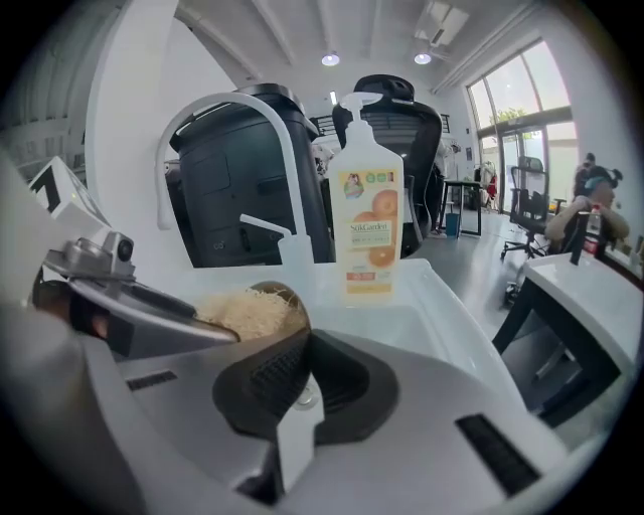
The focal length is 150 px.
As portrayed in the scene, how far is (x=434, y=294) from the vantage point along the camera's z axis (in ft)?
0.687

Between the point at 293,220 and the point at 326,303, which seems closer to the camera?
the point at 326,303

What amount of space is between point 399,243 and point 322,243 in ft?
1.241

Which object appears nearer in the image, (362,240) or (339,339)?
(339,339)

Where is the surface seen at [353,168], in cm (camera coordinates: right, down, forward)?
(4.7, -10.6, 16.4)

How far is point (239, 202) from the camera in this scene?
455mm

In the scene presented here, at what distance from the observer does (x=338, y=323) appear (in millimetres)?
252

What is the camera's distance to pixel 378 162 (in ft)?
0.507

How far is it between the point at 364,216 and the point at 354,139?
0.340ft

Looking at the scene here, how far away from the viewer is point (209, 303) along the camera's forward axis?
0.293ft

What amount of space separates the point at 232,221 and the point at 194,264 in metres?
0.294

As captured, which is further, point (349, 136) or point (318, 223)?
point (318, 223)

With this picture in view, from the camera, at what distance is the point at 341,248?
212 millimetres

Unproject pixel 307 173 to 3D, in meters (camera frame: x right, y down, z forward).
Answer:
(-0.023, -0.278, 0.468)

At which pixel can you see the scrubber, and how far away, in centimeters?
[247,313], 9.4 centimeters

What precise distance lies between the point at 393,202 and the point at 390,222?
2.6 centimetres

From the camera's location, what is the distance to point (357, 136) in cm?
16.2

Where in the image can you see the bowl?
(290,303)

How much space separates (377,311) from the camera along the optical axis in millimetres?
232
